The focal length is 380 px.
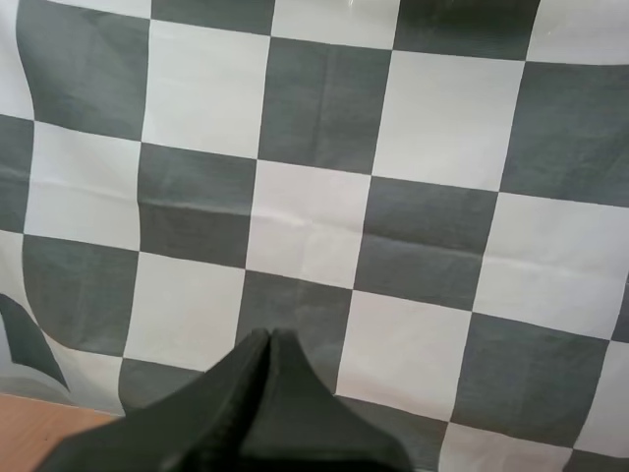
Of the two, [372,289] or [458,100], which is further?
[372,289]

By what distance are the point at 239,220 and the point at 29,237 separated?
0.30 meters

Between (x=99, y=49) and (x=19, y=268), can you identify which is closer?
(x=99, y=49)

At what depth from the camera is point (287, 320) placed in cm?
49.3

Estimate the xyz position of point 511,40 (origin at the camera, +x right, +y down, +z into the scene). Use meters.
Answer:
(0.207, -0.212, 0.401)

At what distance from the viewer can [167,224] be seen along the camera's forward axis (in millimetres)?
487

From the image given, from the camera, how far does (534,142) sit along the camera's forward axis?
1.363 ft

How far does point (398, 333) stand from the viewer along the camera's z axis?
0.47 m

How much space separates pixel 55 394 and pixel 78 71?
18.42 inches

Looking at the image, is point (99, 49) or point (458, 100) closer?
point (458, 100)

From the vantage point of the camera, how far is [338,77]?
0.43 m

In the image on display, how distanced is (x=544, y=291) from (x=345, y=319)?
23.6 centimetres

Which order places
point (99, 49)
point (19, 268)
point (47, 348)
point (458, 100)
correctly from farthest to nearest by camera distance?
1. point (47, 348)
2. point (19, 268)
3. point (99, 49)
4. point (458, 100)

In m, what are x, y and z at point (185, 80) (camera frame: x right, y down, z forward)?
(-0.159, -0.193, 0.456)

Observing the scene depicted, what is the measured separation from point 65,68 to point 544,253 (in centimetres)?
61.5

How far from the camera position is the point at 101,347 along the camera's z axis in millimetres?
546

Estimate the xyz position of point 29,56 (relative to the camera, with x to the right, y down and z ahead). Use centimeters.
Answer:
(-34.7, -22.2, 45.6)

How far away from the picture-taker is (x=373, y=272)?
1.518 feet

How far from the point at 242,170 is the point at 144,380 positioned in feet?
1.09

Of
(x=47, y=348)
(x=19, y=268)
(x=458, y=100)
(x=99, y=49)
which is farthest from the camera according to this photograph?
(x=47, y=348)

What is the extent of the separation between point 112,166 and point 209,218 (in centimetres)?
14.1

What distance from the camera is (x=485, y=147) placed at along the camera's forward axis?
42.2 centimetres

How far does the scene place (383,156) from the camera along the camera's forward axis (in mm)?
439
